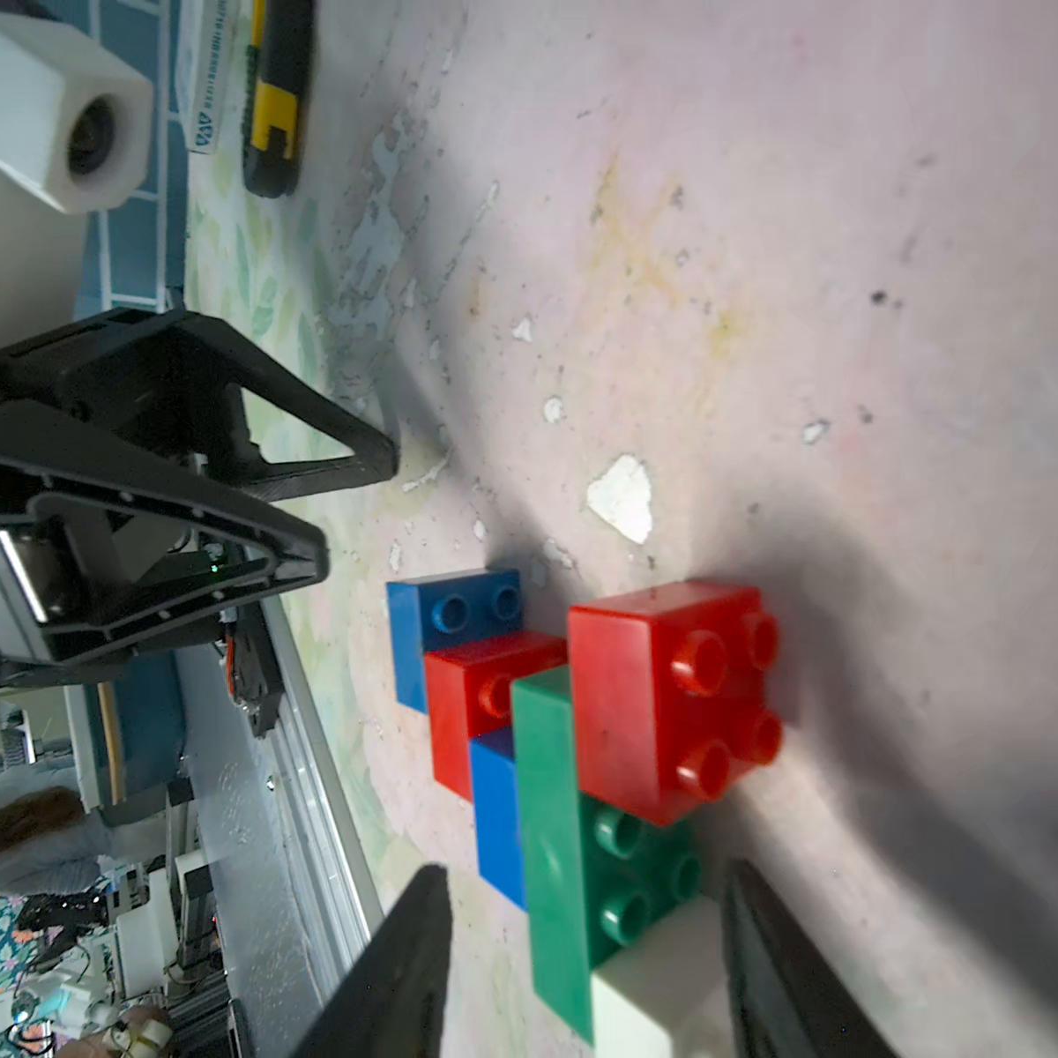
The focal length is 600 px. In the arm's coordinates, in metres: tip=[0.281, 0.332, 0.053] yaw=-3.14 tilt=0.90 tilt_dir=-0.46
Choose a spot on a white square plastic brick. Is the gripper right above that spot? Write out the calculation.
White square plastic brick: pixel (659, 1001)
Spot straight below the gripper: (630, 844)
Error right in the picture ≈ 0.008 m
Error up in the picture ≈ -0.021 m
Picture right, in the arm's axes = (cos(yaw), sin(yaw)) = (cos(-3.14), sin(-3.14)) = (-1.000, -0.002)
Picture up, in the arm's axes = (-sin(yaw), cos(yaw)) = (0.002, -1.000)
Move = error right · picture right + error up · picture up = 0.008 · (-1.000, -0.002) + (-0.021) · (0.002, -1.000) = (-0.008, 0.021) m
Goal = tip + move = (0.281, 0.332) + (-0.008, 0.021) = (0.273, 0.353) m
Length of the move = √((-0.008)² + 0.021²) = 0.022 m
Lined up (within 0.02 m)? 0.022 ≥ 0.02, so no
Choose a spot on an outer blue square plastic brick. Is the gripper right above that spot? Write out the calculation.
Outer blue square plastic brick: pixel (450, 609)
Spot straight below the gripper: (630, 844)
Error right in the picture ≈ -0.066 m
Error up in the picture ≈ 0.027 m
Picture right, in the arm's axes = (cos(yaw), sin(yaw)) = (cos(-3.14), sin(-3.14)) = (-1.000, -0.002)
Picture up, in the arm's axes = (-sin(yaw), cos(yaw)) = (0.002, -1.000)
Move = error right · picture right + error up · picture up = -0.066 · (-1.000, -0.002) + 0.027 · (0.002, -1.000) = (0.066, -0.027) m
Goal = tip + move = (0.281, 0.332) + (0.066, -0.027) = (0.347, 0.305) m
Length of the move = √(0.066² + (-0.027)²) = 0.071 m
Lined up (within 0.02 m)? 0.071 ≥ 0.02, so no
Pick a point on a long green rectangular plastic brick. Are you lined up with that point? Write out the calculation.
Long green rectangular plastic brick: pixel (548, 807)
Spot straight below the gripper: (630, 844)
Error right in the picture ≈ -0.015 m
Error up in the picture ≈ 0.002 m
Picture right, in the arm's axes = (cos(yaw), sin(yaw)) = (cos(-3.14), sin(-3.14)) = (-1.000, -0.002)
Picture up, in the arm's axes = (-sin(yaw), cos(yaw)) = (0.002, -1.000)
Move = error right · picture right + error up · picture up = -0.015 · (-1.000, -0.002) + 0.002 · (0.002, -1.000) = (0.015, -0.002) m
Goal = tip + move = (0.281, 0.332) + (0.015, -0.002) = (0.296, 0.330) m
Length of the move = √(0.015² + (-0.002)²) = 0.015 m
Lined up (within 0.02 m)? 0.015 < 0.02, so yes
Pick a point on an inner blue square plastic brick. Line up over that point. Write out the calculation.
Inner blue square plastic brick: pixel (497, 823)
Spot straight below the gripper: (630, 844)
Error right in the picture ≈ -0.035 m
Error up in the picture ≈ -0.010 m (measured parallel to the ground, though from here the point appears above the landing spot)
Picture right, in the arm's axes = (cos(yaw), sin(yaw)) = (cos(-3.14), sin(-3.14)) = (-1.000, -0.002)
Picture up, in the arm's axes = (-sin(yaw), cos(yaw)) = (0.002, -1.000)
Move = error right · picture right + error up · picture up = -0.035 · (-1.000, -0.002) + (-0.010) · (0.002, -1.000) = (0.035, 0.010) m
Goal = tip + move = (0.281, 0.332) + (0.035, 0.010) = (0.316, 0.342) m
Length of the move = √(0.035² + 0.010²) = 0.036 m
Lined up to begin with (within 0.02 m)? 0.036 ≥ 0.02, so no
